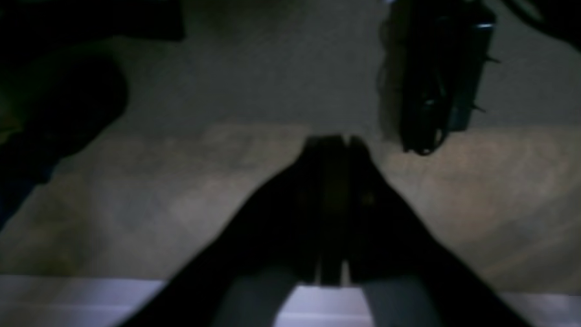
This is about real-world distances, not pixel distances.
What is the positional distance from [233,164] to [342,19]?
342mm

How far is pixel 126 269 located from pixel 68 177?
1.063 feet

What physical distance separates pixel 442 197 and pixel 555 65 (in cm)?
31.2

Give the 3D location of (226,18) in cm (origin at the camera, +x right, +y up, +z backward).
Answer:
(-8.9, 20.6, -52.3)

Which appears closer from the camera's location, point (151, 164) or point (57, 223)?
point (151, 164)

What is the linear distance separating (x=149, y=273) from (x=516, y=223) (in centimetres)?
92.9

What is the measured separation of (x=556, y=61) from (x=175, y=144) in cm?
65.8

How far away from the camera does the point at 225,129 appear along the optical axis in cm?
65.0

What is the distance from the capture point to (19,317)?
1000 millimetres

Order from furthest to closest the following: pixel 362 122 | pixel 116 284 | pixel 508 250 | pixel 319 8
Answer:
pixel 116 284, pixel 508 250, pixel 362 122, pixel 319 8

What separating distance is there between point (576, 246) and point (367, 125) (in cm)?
61.8

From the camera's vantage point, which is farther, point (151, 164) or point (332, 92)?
point (151, 164)

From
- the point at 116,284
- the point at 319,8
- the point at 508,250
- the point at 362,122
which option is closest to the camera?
the point at 319,8

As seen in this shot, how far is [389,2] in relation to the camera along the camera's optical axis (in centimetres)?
47.1

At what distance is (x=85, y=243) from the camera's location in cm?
91.8

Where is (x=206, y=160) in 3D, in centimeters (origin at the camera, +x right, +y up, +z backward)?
(-16.0, 0.5, -70.2)

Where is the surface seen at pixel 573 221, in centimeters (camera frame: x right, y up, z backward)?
(62.6, -12.7, -70.9)

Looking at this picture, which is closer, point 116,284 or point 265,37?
point 265,37

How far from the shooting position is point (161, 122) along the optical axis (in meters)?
0.657

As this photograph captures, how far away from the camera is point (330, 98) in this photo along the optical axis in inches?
22.98

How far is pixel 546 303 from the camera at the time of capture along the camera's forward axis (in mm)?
880

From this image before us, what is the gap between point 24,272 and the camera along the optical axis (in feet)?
3.419

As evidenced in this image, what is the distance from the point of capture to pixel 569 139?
1.935ft
